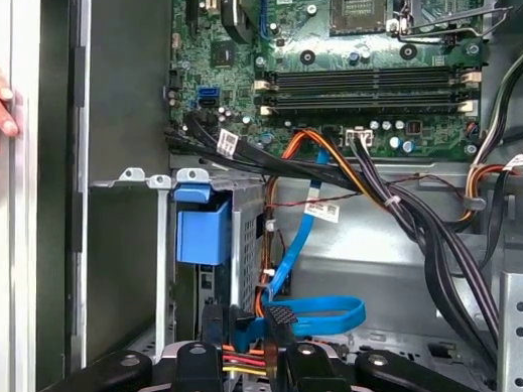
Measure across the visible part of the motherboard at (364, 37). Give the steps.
Real size ~ 24.7 cm
Opposite edges: (172, 31), (483, 42)
Size in the image = sqrt((483 - 172)**2 + (42 - 31)**2) = 311 px
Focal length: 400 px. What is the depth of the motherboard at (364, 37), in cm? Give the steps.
Distance = focal length * real size / size in the image = 400 * 24.7 / 311 = 31.8 cm
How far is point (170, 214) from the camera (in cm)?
21.6
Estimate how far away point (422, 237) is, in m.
0.242
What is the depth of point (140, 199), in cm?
31.9
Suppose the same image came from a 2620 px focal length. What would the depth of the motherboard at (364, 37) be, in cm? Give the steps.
Distance = focal length * real size / size in the image = 2620 * 24.7 / 311 = 208.1 cm
